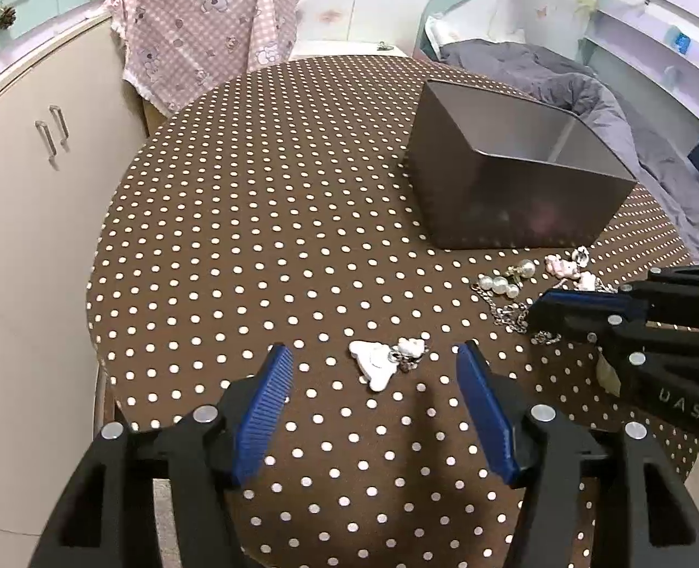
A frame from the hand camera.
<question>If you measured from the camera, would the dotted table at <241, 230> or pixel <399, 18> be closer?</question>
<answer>The dotted table at <241, 230></answer>
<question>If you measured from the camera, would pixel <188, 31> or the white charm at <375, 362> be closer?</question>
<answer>The white charm at <375, 362></answer>
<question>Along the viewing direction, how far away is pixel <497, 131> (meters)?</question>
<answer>0.225 m</answer>
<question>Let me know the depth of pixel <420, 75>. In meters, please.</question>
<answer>0.363 m</answer>
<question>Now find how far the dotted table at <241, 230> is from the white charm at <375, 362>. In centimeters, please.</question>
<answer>10.4 cm</answer>
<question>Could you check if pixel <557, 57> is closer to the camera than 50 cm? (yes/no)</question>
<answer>No</answer>
